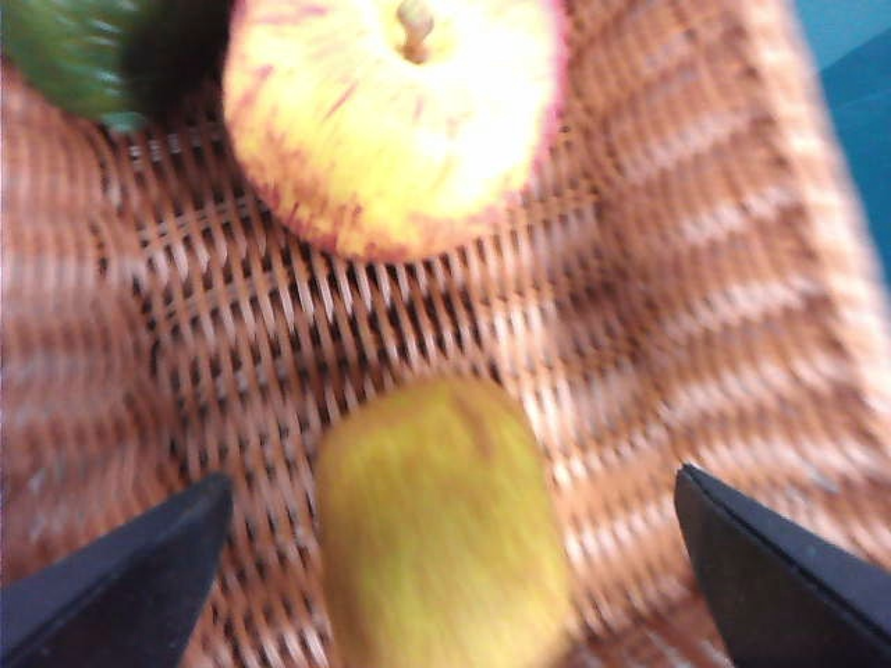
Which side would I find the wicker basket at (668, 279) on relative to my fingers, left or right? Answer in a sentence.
To line up with the wicker basket at (668, 279), the gripper must shift right.
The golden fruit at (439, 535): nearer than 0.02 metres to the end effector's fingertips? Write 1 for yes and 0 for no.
1
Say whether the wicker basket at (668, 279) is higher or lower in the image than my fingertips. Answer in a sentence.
The wicker basket at (668, 279) is higher in the image.
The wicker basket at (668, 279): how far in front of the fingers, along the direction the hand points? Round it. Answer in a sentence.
The approach-axis offset between the TCP and the wicker basket at (668, 279) is 6 centimetres.
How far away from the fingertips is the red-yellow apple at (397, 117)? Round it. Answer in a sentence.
The Euclidean distance from the gripper fingertips to the red-yellow apple at (397, 117) is 7 centimetres.
